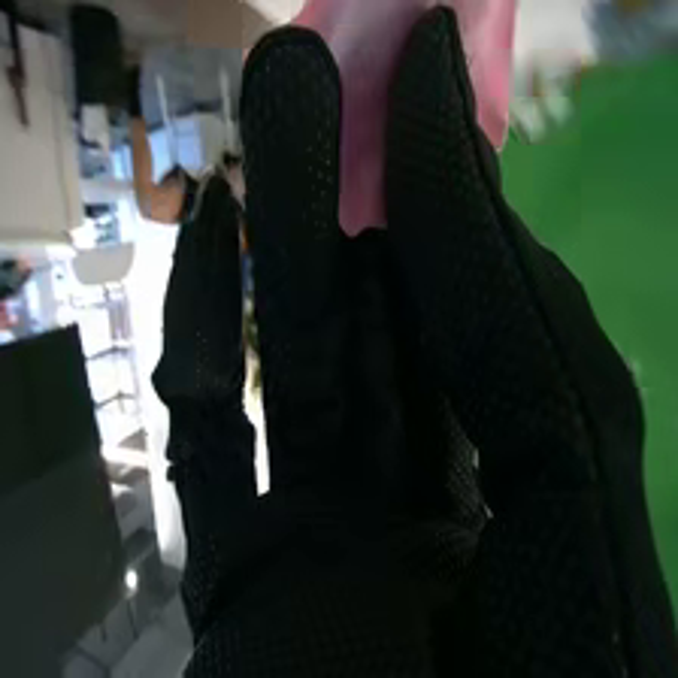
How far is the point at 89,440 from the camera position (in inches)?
28.18

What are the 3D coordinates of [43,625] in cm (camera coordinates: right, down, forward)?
(-54.6, 29.8, 62.2)

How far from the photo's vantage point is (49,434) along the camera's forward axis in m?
0.66

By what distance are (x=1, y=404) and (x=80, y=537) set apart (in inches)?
7.83

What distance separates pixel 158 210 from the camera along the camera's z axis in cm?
212.6

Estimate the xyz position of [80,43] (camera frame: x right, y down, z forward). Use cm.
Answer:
(-124.8, -78.5, 161.4)

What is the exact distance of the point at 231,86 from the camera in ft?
8.38

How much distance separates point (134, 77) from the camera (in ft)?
6.65

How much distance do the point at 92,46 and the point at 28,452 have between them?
149.4 cm

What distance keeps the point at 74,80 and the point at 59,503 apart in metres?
1.53

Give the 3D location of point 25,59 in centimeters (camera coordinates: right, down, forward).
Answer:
(-148.6, -73.4, 159.8)

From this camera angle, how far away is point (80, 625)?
676 millimetres

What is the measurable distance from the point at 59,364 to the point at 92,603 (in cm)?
28.4

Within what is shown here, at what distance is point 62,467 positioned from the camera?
66.9cm

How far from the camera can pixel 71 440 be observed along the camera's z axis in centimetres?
68.6

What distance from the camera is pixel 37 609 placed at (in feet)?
2.02

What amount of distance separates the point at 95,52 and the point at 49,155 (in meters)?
0.37

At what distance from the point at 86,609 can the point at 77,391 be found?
0.821 feet
